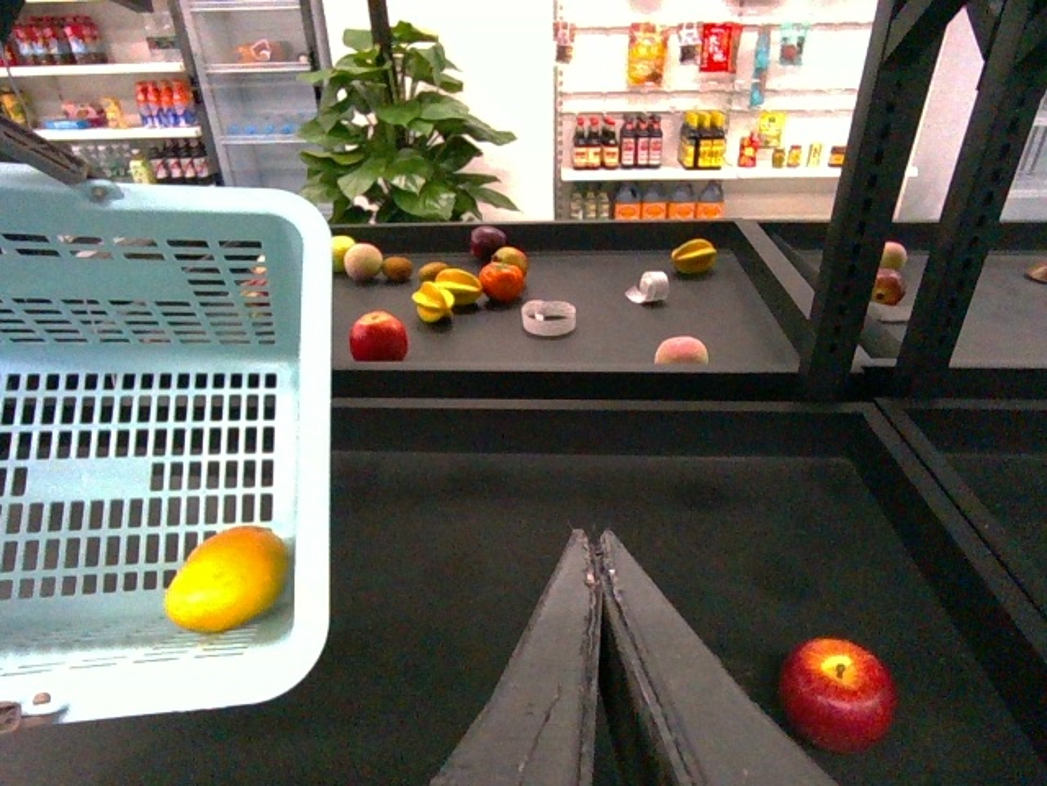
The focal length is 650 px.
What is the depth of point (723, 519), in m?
0.737
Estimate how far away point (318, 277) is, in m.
0.375
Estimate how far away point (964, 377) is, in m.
0.898
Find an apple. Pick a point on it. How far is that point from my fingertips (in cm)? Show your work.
Where the fingertips would meet: at (575, 547), depth ≈ 10.0 cm
Apple: at (835, 693), depth ≈ 48.1 cm
Ahead = object depth − fingertip depth = 48.1 − 10.0 = 38.1 cm
Right of the fingertips ≈ 22.3 cm
Down from the fingertips ≈ 19.5 cm
Distance = √(ahead² + right² + down²) = √(38.1² + 22.3² + 19.5²) = 48.3 cm
